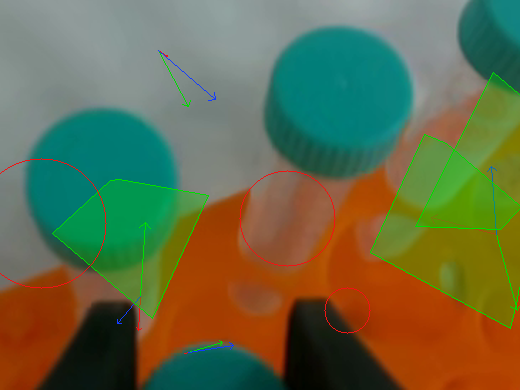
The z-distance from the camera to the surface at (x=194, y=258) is 20 centimeters.
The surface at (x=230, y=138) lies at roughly 28 centimeters from the camera.
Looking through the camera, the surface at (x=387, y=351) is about 19 centimeters away.
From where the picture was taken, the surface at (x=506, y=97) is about 16 centimeters away.
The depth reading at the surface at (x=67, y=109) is 28 centimeters.
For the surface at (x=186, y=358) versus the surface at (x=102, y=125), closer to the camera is the surface at (x=186, y=358).
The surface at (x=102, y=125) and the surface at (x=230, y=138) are 14 centimeters apart.
